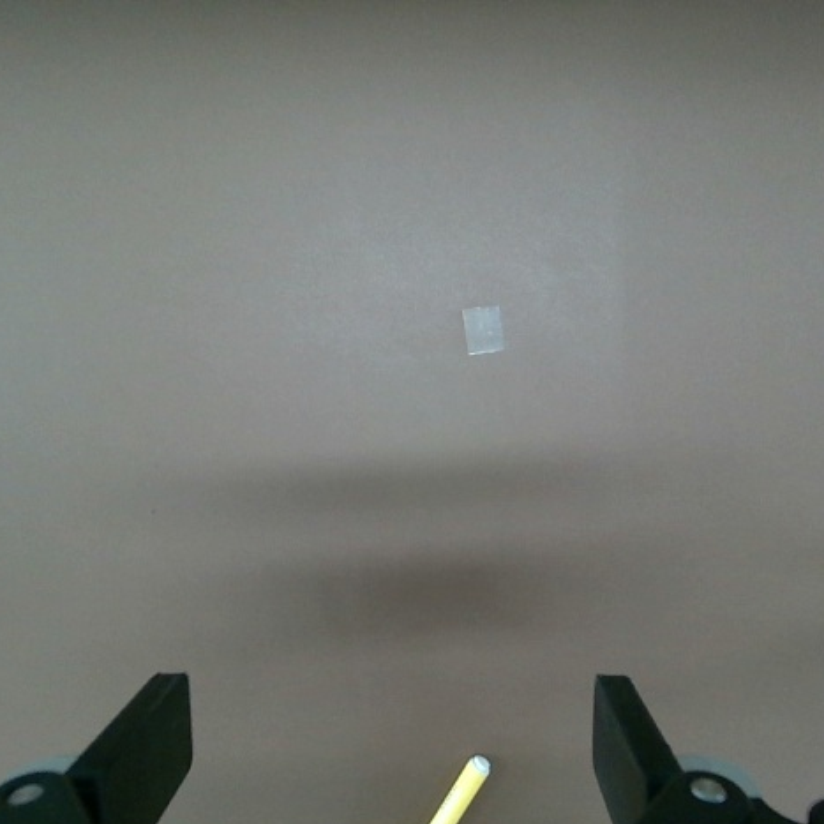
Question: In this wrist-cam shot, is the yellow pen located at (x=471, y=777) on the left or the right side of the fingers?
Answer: Right.

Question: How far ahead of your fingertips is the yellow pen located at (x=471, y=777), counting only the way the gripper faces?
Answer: 11.2 in.

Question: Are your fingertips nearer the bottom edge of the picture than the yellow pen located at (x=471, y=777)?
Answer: No.

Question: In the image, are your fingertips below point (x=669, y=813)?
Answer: No.

